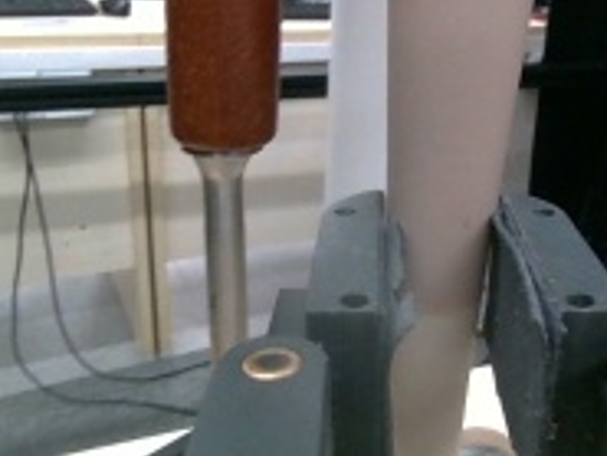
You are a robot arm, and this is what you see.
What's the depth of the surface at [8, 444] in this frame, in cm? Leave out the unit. 145.2
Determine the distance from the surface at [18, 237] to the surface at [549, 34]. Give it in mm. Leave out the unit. 1078
